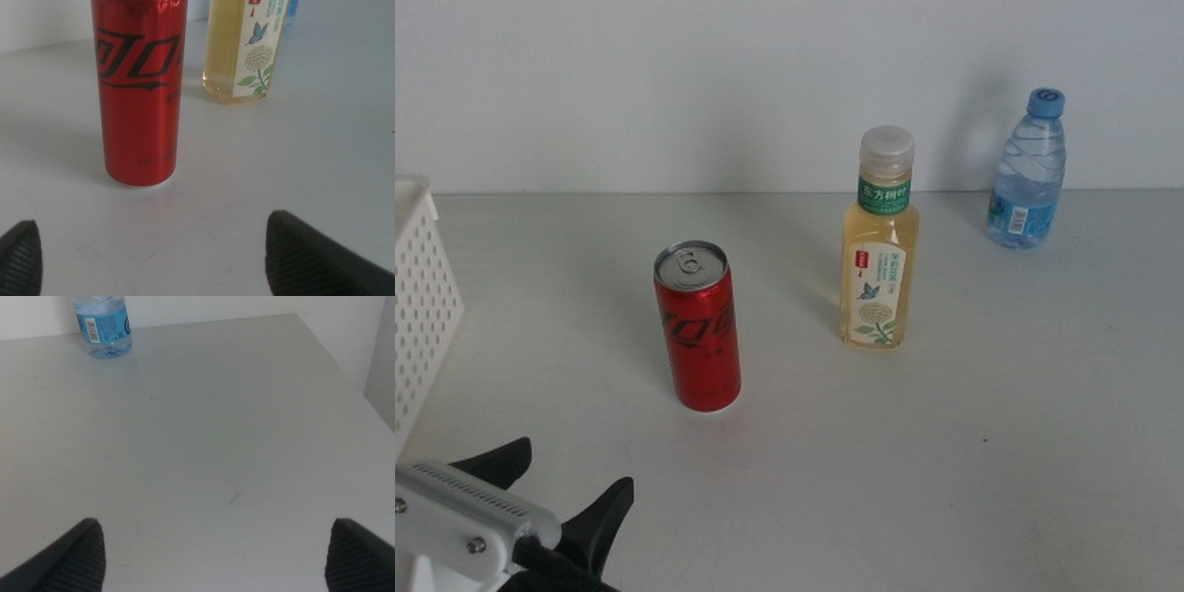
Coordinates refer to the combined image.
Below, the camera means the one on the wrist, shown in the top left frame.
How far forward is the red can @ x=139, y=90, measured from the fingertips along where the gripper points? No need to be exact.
About 12 centimeters along the axis.
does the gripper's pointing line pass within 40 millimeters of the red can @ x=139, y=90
yep
